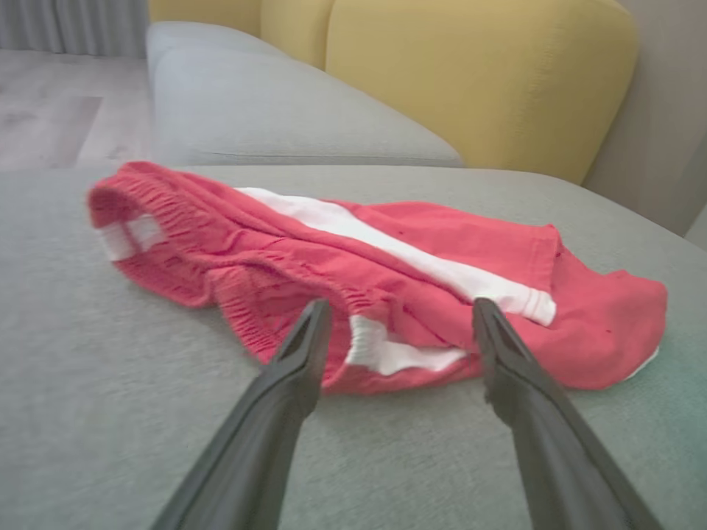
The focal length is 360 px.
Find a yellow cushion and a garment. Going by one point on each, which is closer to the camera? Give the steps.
Yellow cushion: pixel (506, 72), depth ≈ 70.5 cm
Garment: pixel (264, 251), depth ≈ 18.6 cm
Comparison: 18.6 < 70.5
Answer: garment
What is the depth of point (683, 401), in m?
0.233
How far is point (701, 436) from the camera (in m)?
0.216
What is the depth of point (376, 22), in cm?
109.9
